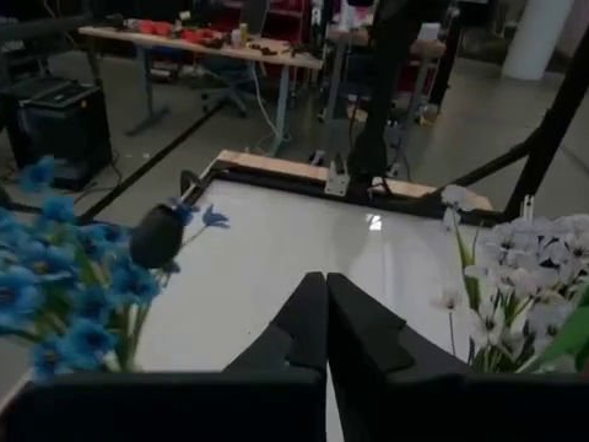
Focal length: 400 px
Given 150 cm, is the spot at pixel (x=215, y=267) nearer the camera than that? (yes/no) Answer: yes
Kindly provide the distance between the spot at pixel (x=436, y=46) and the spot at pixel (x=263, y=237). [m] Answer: I get 2.342 m.
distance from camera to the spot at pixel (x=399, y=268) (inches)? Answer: That's 30.9 in.
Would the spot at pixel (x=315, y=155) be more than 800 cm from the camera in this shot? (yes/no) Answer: no
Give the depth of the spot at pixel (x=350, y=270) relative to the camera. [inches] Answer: Its depth is about 30.0 in.
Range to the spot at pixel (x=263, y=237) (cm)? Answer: About 82.6 cm.
